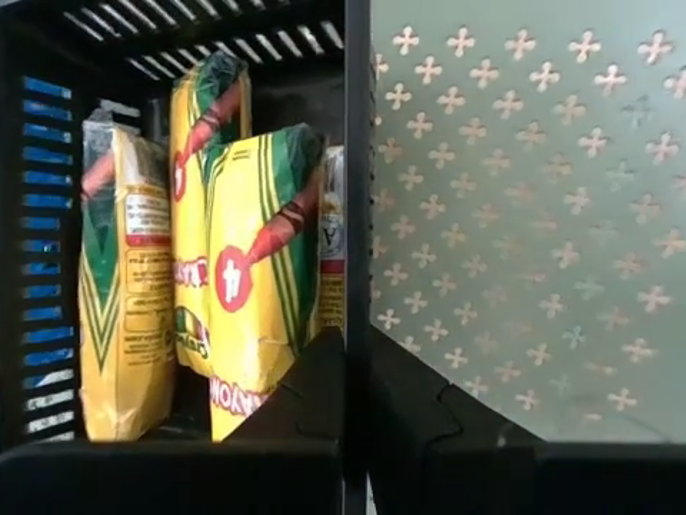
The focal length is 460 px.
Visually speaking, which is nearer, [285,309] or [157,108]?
[285,309]

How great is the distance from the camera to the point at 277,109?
0.467 feet

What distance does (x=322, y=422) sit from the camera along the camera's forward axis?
2.44 inches

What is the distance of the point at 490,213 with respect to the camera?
143 millimetres

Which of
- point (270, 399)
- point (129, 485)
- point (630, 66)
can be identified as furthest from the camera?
point (630, 66)

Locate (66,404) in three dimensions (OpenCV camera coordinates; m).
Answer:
(-0.079, 0.042, 0.125)

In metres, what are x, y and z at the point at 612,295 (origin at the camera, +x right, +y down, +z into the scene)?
(0.077, 0.011, 0.138)

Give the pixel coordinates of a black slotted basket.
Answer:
[32, 258]

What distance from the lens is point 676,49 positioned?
12.2cm

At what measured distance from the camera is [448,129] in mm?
142

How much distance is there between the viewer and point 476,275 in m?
0.15

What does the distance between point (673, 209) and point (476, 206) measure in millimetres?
50

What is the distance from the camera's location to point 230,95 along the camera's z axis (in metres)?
0.12

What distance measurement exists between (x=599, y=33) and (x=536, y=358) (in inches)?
3.66

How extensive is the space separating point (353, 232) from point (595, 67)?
0.09 meters

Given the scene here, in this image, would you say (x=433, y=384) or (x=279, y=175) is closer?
(x=433, y=384)

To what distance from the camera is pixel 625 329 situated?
13.9 cm

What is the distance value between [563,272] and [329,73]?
3.60 inches
